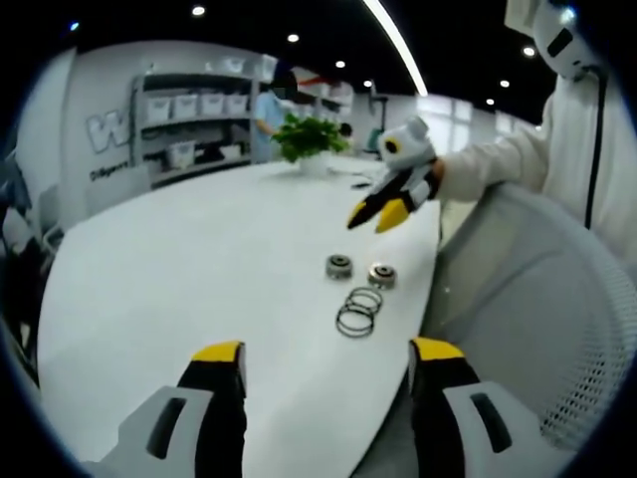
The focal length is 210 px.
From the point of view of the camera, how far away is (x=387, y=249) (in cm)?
38.7

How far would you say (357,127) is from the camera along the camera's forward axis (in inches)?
183.60

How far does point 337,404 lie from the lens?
143 millimetres

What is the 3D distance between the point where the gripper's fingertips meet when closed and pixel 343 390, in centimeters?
8.3

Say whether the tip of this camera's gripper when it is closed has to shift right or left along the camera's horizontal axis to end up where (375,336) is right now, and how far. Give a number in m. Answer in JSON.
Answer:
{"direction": "right", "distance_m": 0.054}

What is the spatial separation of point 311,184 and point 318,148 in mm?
195

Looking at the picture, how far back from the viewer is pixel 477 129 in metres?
3.338

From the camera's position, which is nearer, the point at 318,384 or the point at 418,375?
the point at 418,375

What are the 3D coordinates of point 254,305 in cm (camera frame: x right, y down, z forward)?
(-8.6, 7.5, 24.5)

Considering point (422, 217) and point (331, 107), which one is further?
point (331, 107)

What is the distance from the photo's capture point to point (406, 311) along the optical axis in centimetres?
24.8

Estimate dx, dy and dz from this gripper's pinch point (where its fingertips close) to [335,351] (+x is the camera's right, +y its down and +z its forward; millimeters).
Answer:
(9, 49, 80)

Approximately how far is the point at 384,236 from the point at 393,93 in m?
5.440

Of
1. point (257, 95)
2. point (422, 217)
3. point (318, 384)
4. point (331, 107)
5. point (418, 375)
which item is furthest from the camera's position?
point (331, 107)

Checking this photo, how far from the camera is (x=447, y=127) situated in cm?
374.1

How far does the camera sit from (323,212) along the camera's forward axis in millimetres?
539

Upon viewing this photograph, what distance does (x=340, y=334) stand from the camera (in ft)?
0.709

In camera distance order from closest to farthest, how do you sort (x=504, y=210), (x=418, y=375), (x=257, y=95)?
(x=418, y=375), (x=504, y=210), (x=257, y=95)

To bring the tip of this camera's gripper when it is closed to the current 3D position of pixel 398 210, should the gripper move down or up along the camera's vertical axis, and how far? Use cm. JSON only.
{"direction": "up", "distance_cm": 10.1}

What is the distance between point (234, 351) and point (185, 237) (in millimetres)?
397

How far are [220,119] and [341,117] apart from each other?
2.887 meters

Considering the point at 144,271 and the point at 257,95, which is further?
the point at 257,95

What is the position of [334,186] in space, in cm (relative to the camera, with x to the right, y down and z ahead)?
(4.3, -22.4, 80.3)

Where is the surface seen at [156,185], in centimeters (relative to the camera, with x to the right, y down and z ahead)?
(-197.5, -69.4, 186.5)

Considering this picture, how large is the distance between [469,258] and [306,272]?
26.4cm

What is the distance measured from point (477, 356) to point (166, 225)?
0.636m

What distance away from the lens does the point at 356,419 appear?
13.0cm
